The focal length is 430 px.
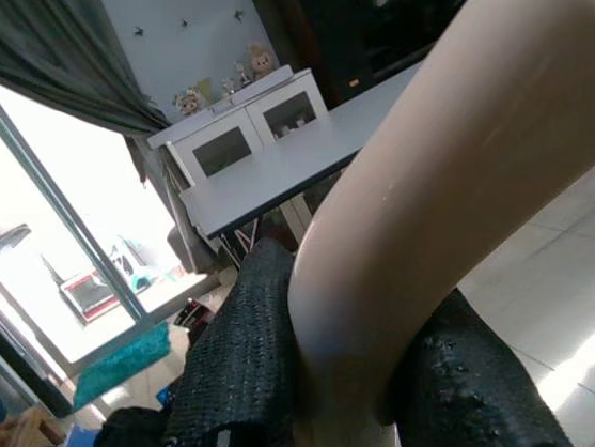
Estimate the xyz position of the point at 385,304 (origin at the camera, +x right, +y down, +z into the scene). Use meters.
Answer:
(0.012, 0.011, 0.061)

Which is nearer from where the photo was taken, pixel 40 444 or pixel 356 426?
pixel 356 426

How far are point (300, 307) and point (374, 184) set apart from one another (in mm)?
22

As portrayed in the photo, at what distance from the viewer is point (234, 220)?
1030 millimetres

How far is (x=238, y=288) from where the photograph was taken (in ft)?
0.24

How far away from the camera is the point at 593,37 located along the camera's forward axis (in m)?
0.06

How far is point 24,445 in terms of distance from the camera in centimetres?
98.7

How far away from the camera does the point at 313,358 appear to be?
0.07m

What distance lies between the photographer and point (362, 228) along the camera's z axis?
61 millimetres

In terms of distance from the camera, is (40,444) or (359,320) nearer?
(359,320)

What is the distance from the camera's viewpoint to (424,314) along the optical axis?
2.46 inches

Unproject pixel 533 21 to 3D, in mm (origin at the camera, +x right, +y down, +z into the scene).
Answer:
(36, -31, 66)

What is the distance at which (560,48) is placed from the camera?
65mm

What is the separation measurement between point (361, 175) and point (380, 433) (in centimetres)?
4.8

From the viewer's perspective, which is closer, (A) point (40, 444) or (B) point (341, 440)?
(B) point (341, 440)

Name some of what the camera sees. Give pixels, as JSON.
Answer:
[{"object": "thick cream-coloured handle", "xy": [434, 188]}]

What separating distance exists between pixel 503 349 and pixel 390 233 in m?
0.03
